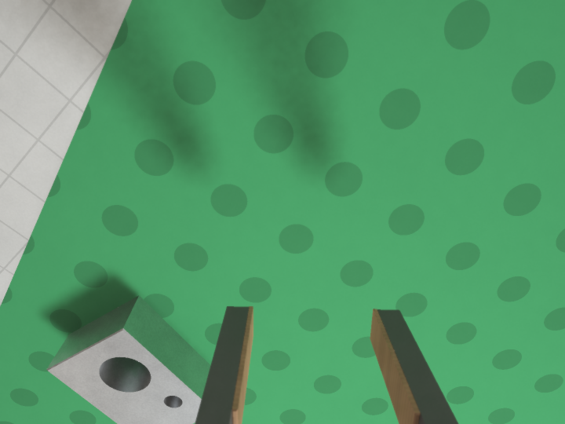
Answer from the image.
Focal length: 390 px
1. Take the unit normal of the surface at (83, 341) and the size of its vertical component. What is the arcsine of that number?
0°.
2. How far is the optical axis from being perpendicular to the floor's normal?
62°.
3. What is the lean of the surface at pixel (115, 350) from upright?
90°.
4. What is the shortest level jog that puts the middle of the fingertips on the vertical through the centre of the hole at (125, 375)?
3.9 in.
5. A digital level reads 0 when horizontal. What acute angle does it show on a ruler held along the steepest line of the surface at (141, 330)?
90°.
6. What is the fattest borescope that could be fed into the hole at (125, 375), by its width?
0.9 in.
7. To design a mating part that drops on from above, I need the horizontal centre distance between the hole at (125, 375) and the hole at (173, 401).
1.0 in.
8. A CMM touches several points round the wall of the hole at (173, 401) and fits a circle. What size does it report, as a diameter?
0.3 in.
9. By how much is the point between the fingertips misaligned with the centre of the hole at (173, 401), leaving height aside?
3.8 in.
